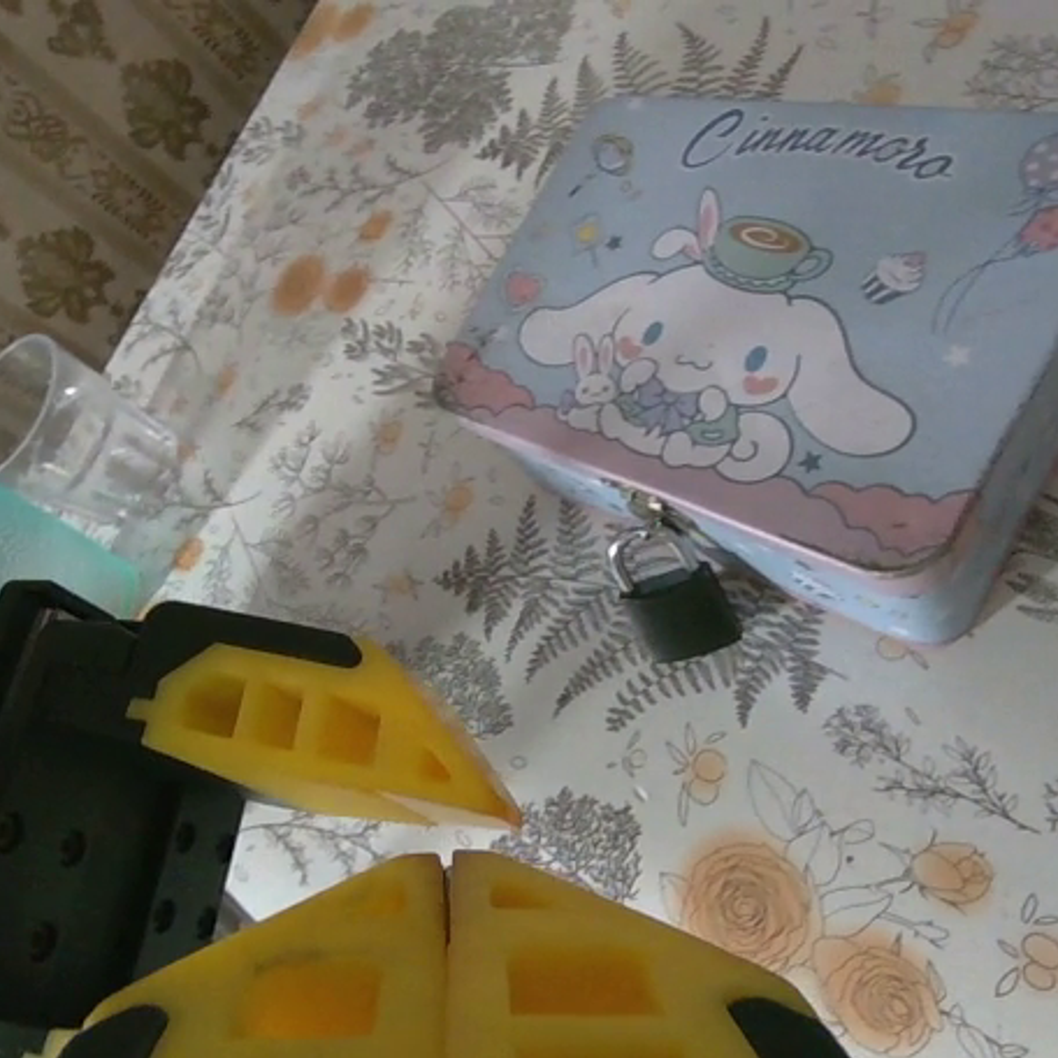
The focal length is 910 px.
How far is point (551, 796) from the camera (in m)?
0.319
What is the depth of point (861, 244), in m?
0.243
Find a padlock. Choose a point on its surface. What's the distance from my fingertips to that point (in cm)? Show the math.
Where the fingertips would meet: pixel (445, 901), depth ≈ 9.3 cm
Padlock: pixel (683, 613), depth ≈ 29.2 cm
Ahead = object depth − fingertip depth = 29.2 − 9.3 = 19.9 cm
Right of the fingertips ≈ 7.9 cm
Down from the fingertips ≈ -1.7 cm
Straight-line distance = √(ahead² + right² + down²) = √(19.9² + 7.9² + (-1.7)²) = 21.5 cm
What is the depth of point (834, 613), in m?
0.287
